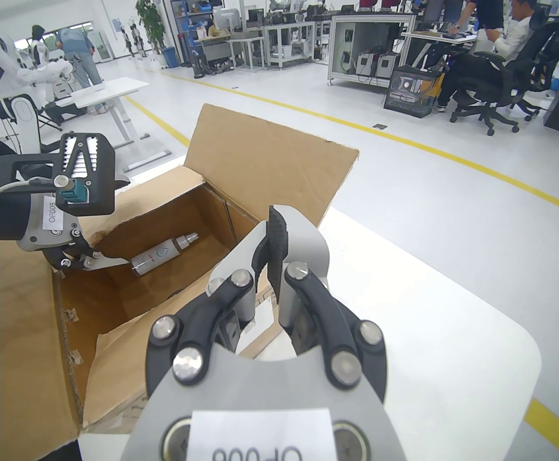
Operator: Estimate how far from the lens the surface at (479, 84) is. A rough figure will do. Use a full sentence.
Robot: The camera depth at the surface at (479, 84) is 6 ft.
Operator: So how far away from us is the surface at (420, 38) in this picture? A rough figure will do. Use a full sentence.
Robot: In this image, the depth of the surface at (420, 38) is roughly 7 ft.
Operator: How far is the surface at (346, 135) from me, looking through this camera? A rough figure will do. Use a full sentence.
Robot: The camera's distance to the surface at (346, 135) comes out to 7 ft.
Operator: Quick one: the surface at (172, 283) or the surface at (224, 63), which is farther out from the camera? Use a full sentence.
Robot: Ranking the surface at (224, 63) and the surface at (172, 283) by depth, the farther comes out as the surface at (224, 63).
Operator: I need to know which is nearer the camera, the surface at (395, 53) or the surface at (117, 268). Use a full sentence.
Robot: Checking the surface at (395, 53) against the surface at (117, 268), the one with less depth is the surface at (117, 268).
